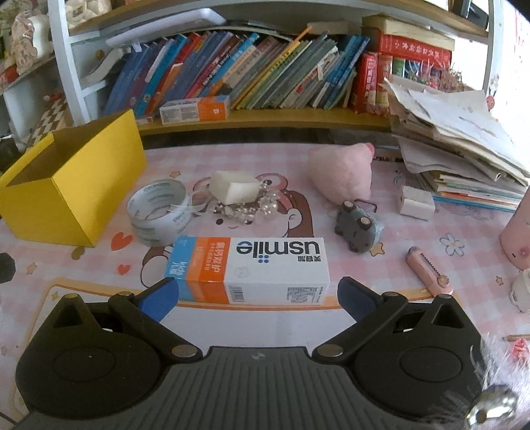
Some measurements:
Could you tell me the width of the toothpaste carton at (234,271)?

62mm

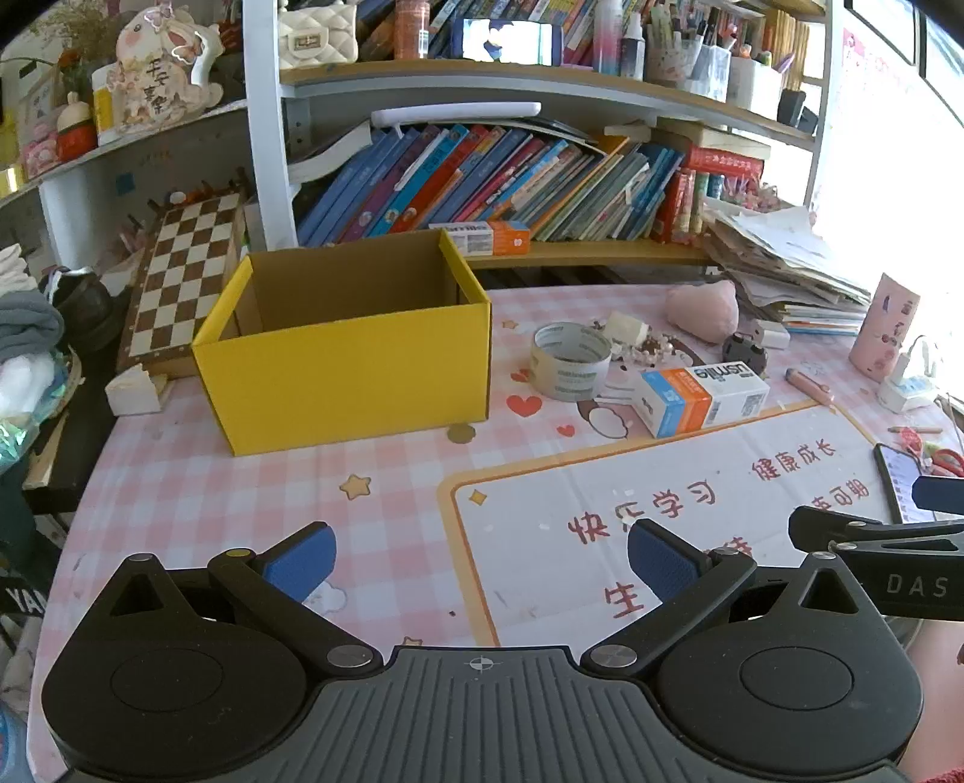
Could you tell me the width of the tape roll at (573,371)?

76mm

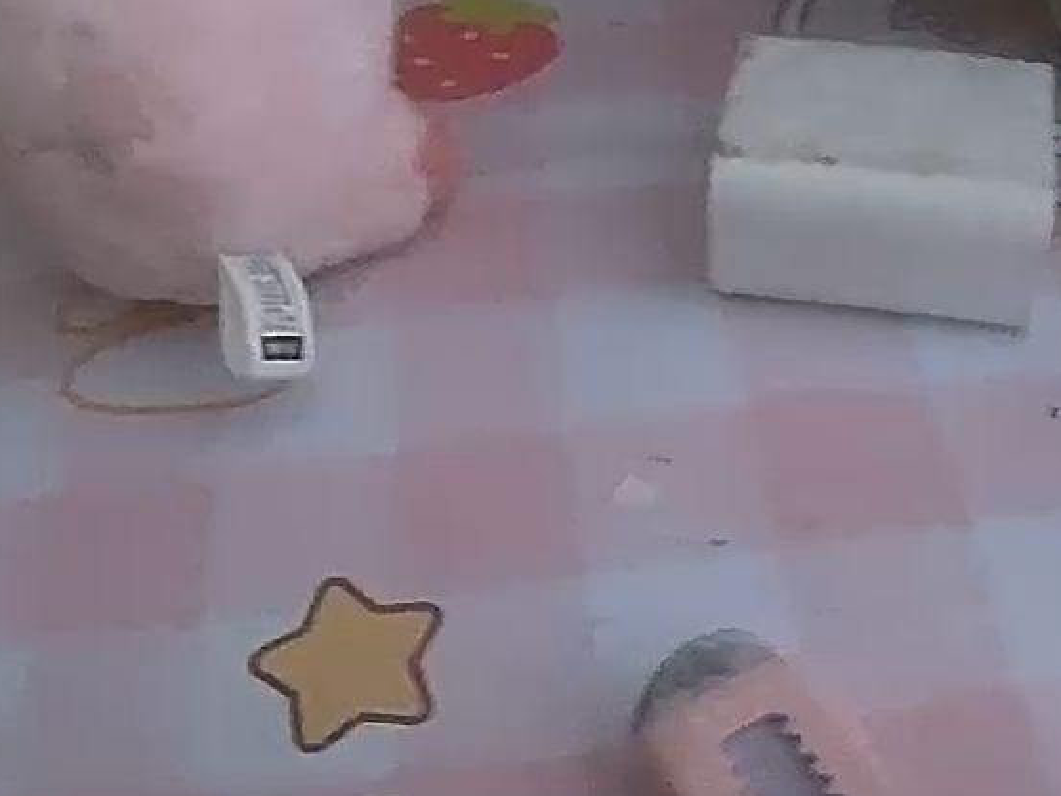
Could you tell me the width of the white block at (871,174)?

50mm

